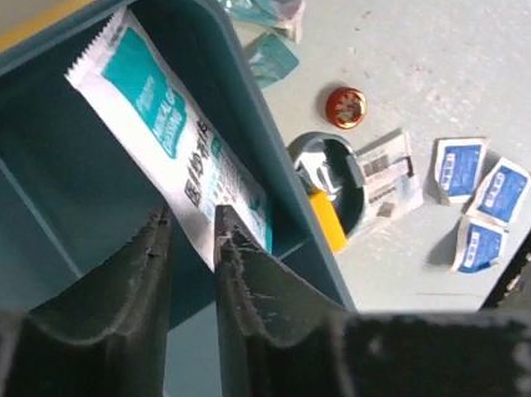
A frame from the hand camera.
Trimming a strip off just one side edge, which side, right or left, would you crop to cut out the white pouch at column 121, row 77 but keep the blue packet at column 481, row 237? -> Left
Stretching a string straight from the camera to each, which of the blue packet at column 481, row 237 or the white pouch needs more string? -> The blue packet
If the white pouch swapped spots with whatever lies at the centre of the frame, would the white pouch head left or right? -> Right
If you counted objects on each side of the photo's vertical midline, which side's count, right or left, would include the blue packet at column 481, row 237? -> Right
